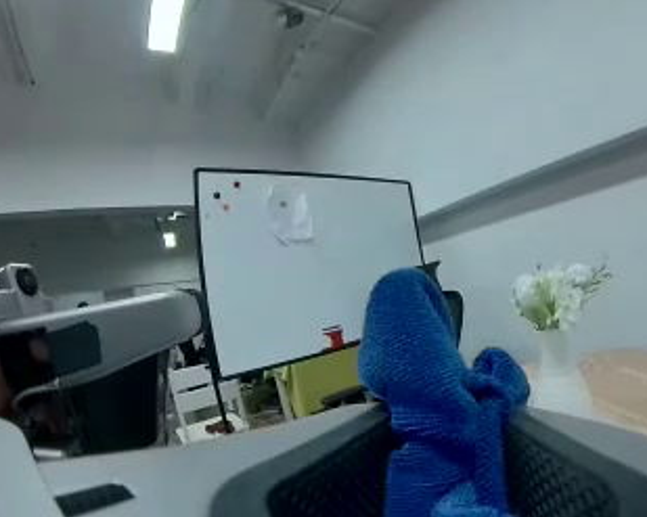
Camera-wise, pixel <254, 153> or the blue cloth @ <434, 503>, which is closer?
the blue cloth @ <434, 503>
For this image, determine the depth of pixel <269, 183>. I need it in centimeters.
155.0 cm
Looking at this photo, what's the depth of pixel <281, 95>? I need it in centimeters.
310.0 cm
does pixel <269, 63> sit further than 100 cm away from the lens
yep
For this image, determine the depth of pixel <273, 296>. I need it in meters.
1.478 m
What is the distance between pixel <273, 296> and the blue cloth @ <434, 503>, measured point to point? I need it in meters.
1.427 m
